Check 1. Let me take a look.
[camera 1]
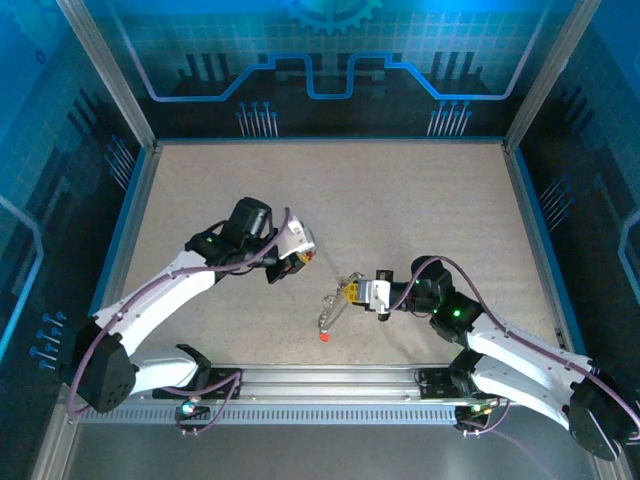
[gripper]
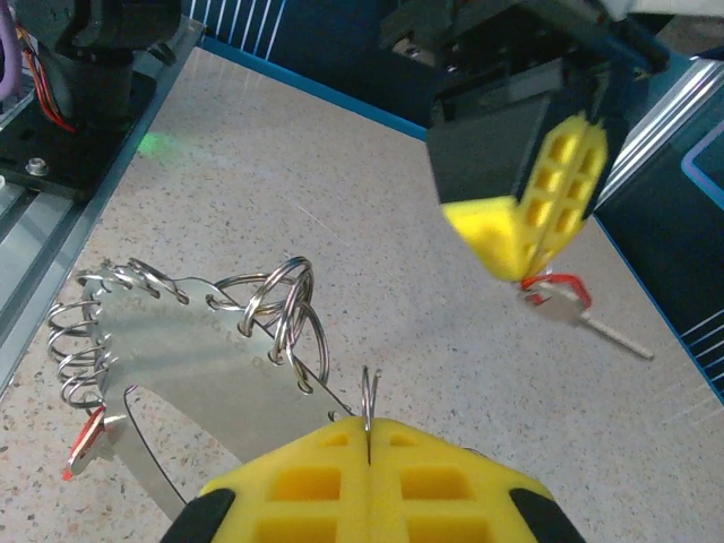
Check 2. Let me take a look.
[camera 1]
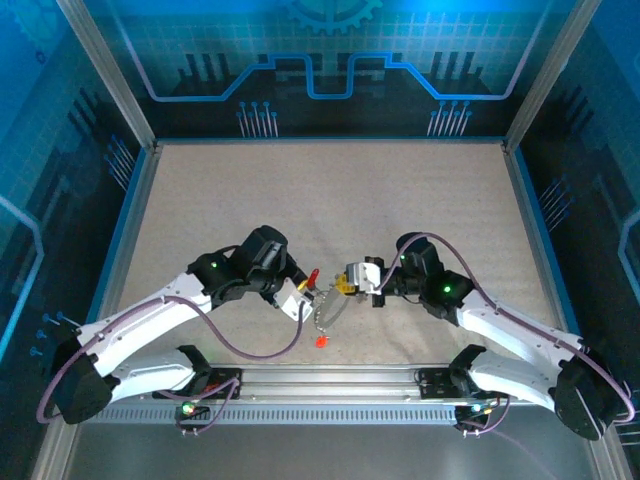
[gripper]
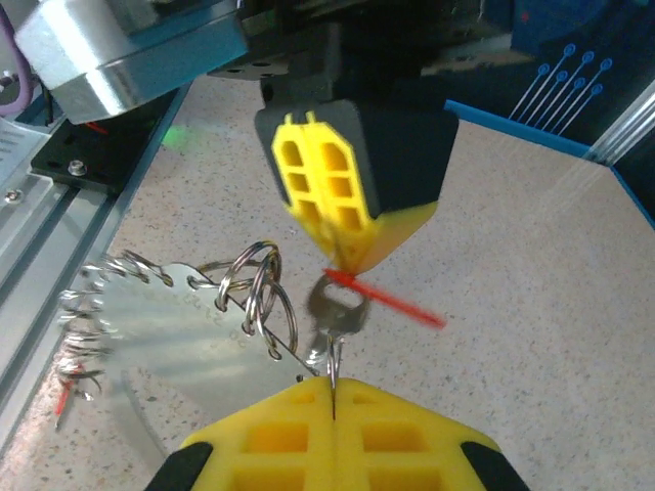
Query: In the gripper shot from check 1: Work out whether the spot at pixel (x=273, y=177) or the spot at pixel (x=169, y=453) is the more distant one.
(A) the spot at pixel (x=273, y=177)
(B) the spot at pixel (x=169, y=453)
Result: A
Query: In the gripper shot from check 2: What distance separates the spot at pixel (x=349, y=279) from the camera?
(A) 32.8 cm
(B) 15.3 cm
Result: B
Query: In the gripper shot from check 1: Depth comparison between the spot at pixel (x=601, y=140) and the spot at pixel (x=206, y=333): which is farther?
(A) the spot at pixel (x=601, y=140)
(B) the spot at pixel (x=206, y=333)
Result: A
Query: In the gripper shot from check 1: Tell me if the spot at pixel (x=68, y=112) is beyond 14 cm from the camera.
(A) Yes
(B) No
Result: A
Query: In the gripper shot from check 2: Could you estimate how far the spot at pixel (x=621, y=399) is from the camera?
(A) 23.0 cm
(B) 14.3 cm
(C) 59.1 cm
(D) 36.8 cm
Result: D
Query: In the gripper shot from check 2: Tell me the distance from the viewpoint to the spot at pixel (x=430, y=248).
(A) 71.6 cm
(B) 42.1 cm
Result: B
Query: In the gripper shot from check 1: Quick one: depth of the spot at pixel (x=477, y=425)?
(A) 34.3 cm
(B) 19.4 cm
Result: A
